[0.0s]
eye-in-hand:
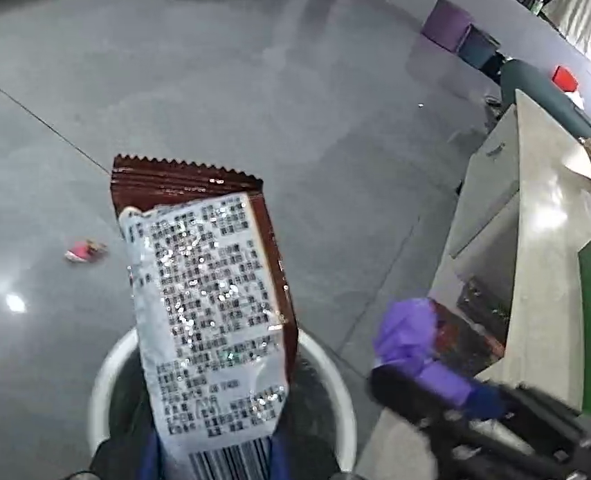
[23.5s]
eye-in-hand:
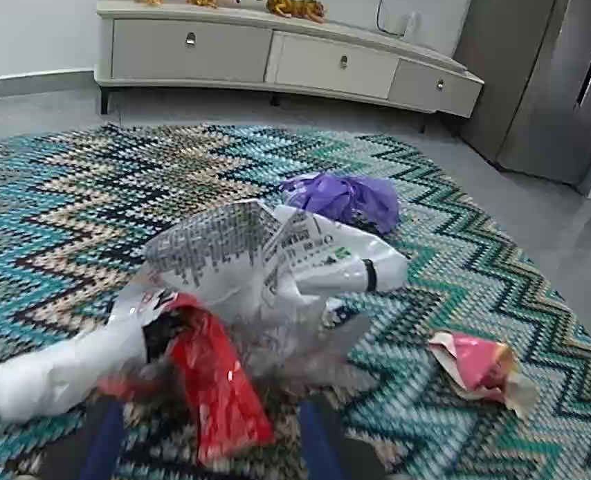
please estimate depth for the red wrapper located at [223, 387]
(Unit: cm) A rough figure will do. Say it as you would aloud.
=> Fourteen centimetres
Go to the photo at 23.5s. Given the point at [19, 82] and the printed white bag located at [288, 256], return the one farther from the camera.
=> The point at [19, 82]
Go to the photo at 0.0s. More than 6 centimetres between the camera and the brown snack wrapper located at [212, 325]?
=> Yes
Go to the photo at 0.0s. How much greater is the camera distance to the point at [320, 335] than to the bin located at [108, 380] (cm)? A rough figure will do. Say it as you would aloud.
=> Forty-five centimetres
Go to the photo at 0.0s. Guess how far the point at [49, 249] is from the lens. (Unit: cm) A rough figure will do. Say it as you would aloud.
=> Sixty-five centimetres
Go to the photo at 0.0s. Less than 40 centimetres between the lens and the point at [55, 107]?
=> No
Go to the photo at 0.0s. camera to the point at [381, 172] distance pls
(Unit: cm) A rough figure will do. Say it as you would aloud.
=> One hundred twenty-two centimetres
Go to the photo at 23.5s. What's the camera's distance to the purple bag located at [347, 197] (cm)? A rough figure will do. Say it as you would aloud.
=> Twenty-seven centimetres
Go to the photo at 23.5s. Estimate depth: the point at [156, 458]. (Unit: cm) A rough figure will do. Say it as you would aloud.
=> Fifteen centimetres
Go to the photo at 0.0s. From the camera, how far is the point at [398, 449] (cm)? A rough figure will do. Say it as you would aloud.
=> Forty-seven centimetres
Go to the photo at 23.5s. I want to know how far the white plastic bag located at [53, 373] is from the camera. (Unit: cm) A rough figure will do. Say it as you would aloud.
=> Fourteen centimetres
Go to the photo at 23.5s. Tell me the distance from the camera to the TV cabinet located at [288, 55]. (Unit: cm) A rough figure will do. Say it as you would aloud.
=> One hundred fifty-seven centimetres
